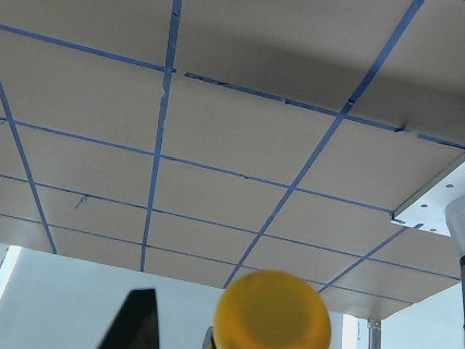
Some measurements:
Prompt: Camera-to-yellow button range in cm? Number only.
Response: 17.7

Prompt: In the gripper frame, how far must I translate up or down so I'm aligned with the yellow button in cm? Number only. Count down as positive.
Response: +2.0

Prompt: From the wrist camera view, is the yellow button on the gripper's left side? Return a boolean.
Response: True

